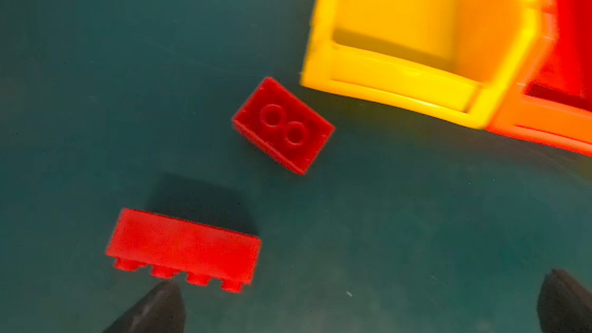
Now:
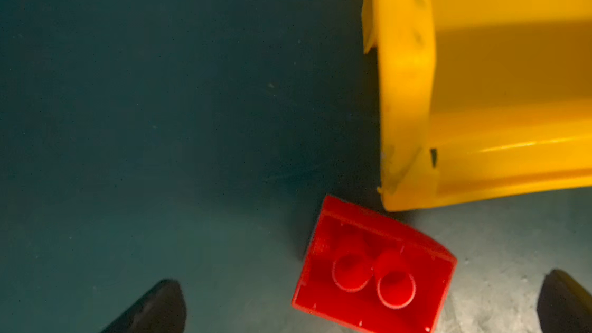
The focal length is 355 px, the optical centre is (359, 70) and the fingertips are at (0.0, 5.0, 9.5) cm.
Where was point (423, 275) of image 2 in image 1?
[311, 133]
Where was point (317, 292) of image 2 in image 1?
[250, 119]
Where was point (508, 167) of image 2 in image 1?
[367, 77]
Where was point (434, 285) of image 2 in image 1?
[317, 138]
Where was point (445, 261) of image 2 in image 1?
[326, 128]
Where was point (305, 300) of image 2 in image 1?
[242, 120]
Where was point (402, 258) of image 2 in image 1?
[301, 120]
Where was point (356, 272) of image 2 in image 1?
[274, 119]
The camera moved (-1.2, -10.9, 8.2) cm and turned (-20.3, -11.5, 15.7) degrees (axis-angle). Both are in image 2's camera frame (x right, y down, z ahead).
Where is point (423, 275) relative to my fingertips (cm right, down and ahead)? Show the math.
Match in image 1: (311, 133)
Lens distortion: small
With the camera's turn undone = (311, 133) rotated by (20.3, 11.5, -15.7) degrees = (384, 8)
Shift in y = 8 − 275 = -267 px
Pixels from centre = 8 − 70 = -62 px
Depth = (focal length × move down − pixels from centre × move ahead) ÷ shift = (355 × (-10.9) − (-62) × 8.2) ÷ (-267) = (-3869.5 − (-508.4)) ÷ (-267) = -3361.1 ÷ (-267) = 12.6 cm
Right of the camera ≈ 2.3 cm
Down from the camera ≈ 6.8 cm
From the fingertips = (right, down, depth) − fingertips = (2.3, 6.8, 12.6) − (0.0, 5.0, 9.5) = (2.3, 1.8, 3.1) cm
Between the fingers? no
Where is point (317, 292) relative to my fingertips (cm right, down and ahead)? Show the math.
Match in image 1: (250, 119)
Lens distortion: small
With the camera's turn undone = (250, 119) rotated by (20.3, 11.5, -15.7) degrees = (324, 11)
Shift in y = 11 − 292 = -281 px
Pixels from centre = 11 − 70 = -59 px
Depth = (focal length × move down − pixels from centre × move ahead) ÷ shift = (355 × (-10.9) − (-59) × 8.2) ÷ (-281) = (-3869.5 − (-483.8)) ÷ (-281) = -3385.7 ÷ (-281) = 12.0 cm
Right of the camera ≈ -1.4 cm
Down from the camera ≈ 7.0 cm
From the fingertips = (right, down, depth) − fingertips = (-1.4, 7.0, 12.0) − (0.0, 5.0, 9.5) = (-1.4, 2.0, 2.5) cm
Between the fingers? no
